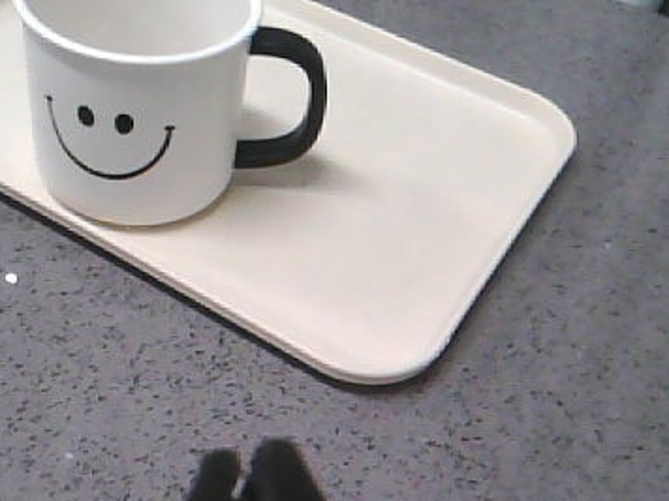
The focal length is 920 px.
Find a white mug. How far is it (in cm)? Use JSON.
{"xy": [141, 23], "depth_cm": 40.4}
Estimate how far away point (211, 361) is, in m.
0.346
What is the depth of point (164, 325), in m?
0.356
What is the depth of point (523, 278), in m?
0.394
